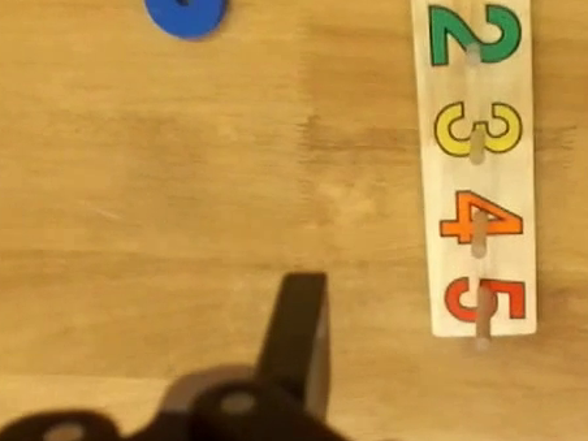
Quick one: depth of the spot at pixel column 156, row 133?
48.8 cm.
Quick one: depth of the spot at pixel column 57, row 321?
54.2 cm.
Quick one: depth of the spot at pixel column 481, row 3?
42.6 cm.
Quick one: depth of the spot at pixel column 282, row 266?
50.3 cm.
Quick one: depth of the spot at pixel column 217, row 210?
49.8 cm.
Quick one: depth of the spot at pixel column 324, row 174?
47.9 cm.
